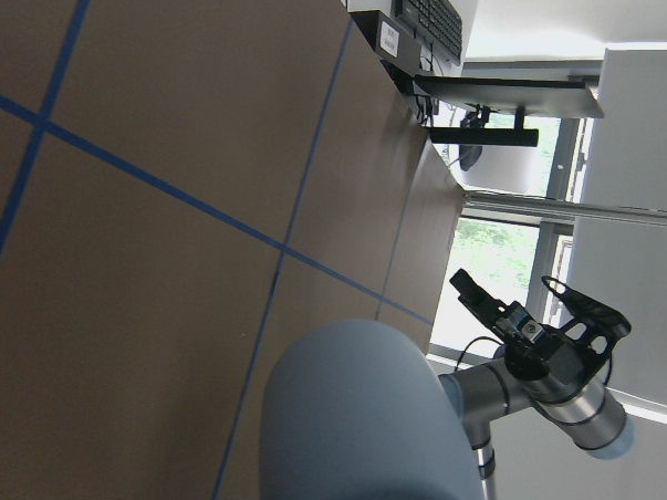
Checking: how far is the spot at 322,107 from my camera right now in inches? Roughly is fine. 32 in
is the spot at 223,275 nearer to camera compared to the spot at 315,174 yes
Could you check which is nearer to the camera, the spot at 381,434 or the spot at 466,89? the spot at 381,434
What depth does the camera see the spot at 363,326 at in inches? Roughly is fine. 11 in
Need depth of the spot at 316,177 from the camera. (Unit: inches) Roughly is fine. 33 in
